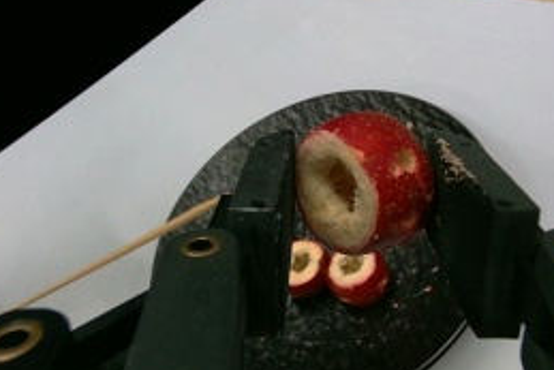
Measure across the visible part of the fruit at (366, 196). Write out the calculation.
True span ≈ 2.6 cm
Endpoints: (346, 114), (380, 248)
Span in the image = √((380 - 346)² + (248 - 114)²) = 138 px
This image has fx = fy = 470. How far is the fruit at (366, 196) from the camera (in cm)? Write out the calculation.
Distance = focal length · true span / span in the image = 470 · 2.6 / 138 = 8.9 cm
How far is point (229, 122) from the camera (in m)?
0.400
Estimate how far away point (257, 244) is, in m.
0.070
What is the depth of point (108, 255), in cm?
32.9
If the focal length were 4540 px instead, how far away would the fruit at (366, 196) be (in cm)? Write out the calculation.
Distance = focal length · true span / span in the image = 4540 · 2.6 / 138 = 85.5 cm
